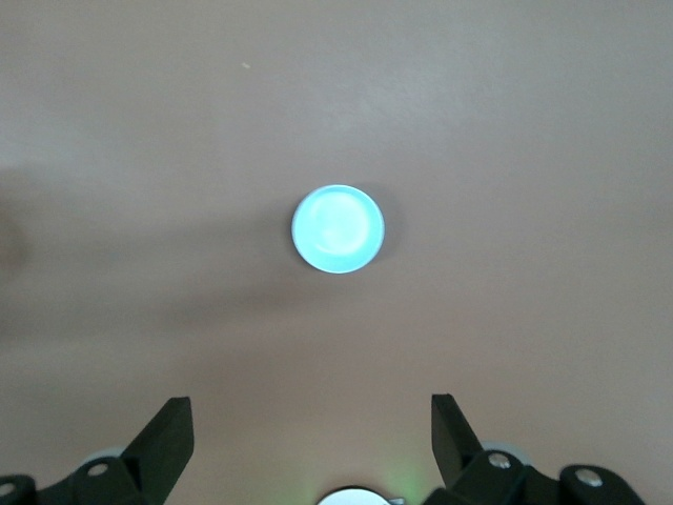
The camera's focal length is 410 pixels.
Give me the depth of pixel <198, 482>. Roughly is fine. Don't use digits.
Sixty-eight centimetres.

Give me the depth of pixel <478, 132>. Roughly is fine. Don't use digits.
Fifty-six centimetres.

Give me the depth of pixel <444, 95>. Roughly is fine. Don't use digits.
Fifty-four centimetres.

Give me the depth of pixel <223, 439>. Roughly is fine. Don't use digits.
Sixty-six centimetres.

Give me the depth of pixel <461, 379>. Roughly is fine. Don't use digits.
Sixty-five centimetres.

